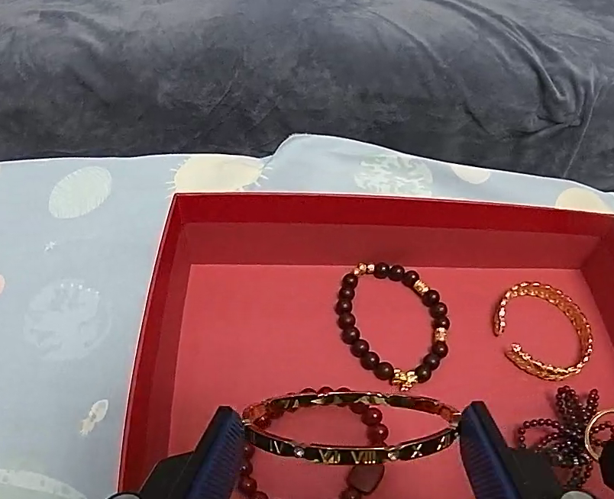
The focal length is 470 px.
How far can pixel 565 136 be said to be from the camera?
699 mm

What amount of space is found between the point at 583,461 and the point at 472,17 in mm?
706

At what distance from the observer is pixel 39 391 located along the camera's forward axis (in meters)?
0.191

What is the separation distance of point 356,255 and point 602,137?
27.12 inches

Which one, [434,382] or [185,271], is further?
[185,271]

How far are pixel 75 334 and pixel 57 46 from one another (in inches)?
24.35

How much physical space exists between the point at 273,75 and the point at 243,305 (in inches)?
20.03

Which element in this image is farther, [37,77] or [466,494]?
[37,77]

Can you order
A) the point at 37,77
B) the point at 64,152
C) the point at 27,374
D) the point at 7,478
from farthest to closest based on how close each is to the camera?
the point at 64,152
the point at 37,77
the point at 27,374
the point at 7,478

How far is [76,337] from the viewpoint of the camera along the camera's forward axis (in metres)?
0.213

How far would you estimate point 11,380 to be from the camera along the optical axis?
0.634 feet

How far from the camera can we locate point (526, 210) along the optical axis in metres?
0.225

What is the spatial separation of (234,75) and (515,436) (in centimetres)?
60.8

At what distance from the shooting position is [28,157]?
707 millimetres

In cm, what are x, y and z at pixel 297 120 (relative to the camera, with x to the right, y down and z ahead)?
(-1.6, -19.6, 69.8)

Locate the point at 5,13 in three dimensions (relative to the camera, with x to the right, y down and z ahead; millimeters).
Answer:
(-571, -452, 668)

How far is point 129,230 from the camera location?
263 mm

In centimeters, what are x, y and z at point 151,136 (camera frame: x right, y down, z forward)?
(-24.7, -18.0, 70.4)

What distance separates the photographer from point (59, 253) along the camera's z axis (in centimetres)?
24.9

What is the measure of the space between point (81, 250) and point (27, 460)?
0.124 m

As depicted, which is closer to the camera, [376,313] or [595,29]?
[376,313]

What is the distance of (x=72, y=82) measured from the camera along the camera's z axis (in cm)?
63.7

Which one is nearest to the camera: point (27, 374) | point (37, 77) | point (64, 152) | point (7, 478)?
point (7, 478)
